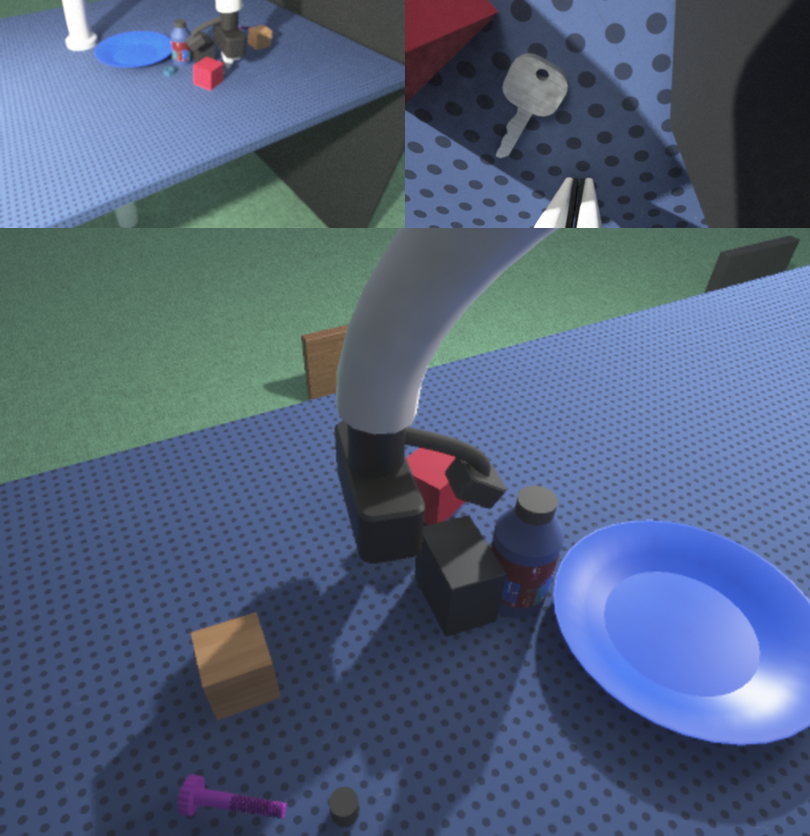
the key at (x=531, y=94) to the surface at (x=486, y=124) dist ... 2 centimeters
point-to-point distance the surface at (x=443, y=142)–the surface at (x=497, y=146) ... 2 centimeters
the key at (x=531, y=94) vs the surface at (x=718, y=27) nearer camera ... The surface at (x=718, y=27)
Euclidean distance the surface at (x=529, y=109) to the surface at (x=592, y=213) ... 4 centimeters
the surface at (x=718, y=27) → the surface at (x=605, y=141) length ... 6 centimeters
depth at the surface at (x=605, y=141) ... 9 centimeters
